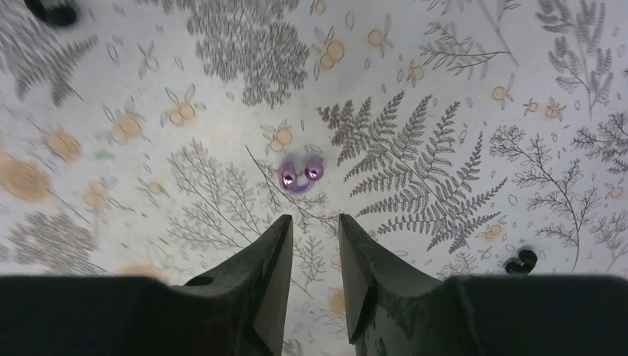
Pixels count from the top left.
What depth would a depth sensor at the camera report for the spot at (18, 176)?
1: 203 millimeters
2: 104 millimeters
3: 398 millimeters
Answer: 1
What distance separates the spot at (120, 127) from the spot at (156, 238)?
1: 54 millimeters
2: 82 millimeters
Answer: 2
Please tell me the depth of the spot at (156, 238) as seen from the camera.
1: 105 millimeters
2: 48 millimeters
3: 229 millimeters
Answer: 3
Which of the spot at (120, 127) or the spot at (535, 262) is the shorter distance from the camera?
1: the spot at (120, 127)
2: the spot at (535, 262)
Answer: 1
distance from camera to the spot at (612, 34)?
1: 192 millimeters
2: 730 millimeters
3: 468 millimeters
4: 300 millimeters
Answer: 1
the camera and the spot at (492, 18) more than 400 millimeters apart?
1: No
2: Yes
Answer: 1
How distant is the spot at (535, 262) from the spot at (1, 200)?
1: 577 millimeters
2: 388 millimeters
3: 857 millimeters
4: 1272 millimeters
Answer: 2
